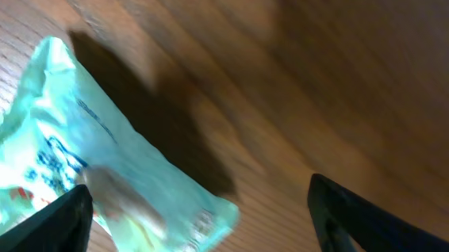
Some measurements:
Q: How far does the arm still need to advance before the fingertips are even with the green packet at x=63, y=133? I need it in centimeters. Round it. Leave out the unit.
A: 2
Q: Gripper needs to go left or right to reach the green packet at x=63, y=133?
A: left
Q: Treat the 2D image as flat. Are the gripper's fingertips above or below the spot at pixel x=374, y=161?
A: below
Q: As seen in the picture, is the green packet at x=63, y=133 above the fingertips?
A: yes
